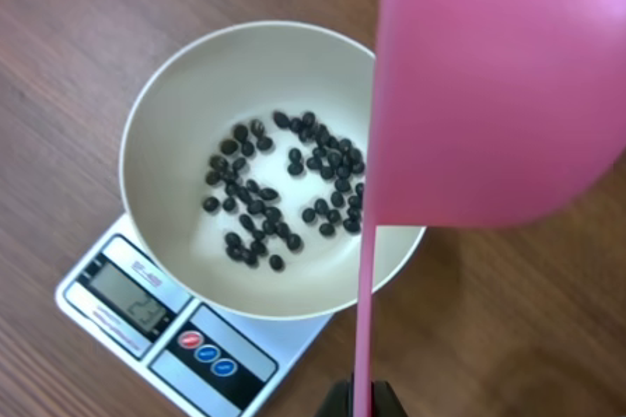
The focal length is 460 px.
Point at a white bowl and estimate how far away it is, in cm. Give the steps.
Pixel: (265, 66)
Opposite edges: (232, 309), (253, 23)
Span in pixels = √((253 − 232)² + (309 − 23)²) = 287 px
Actual span ≈ 16.0 cm
Depth = focal length × actual span / span in pixels = 460 × 16.0 / 287 = 25.6 cm
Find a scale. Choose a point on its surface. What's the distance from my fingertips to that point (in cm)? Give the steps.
Where the fingertips would meet: pixel (361, 402), depth ≈ 9.5 cm
Scale: pixel (213, 356), depth ≈ 29.6 cm
Forward = object depth − fingertip depth = 29.6 − 9.5 = 20.1 cm
Right of the fingertips ≈ -9.7 cm
Down from the fingertips ≈ 4.4 cm
Distance = √(forward² + right² + down²) = √(20.1² + (-9.7)² + 4.4²) = 22.7 cm
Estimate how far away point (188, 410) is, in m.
0.292
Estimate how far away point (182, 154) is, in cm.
27.6
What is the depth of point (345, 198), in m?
0.306
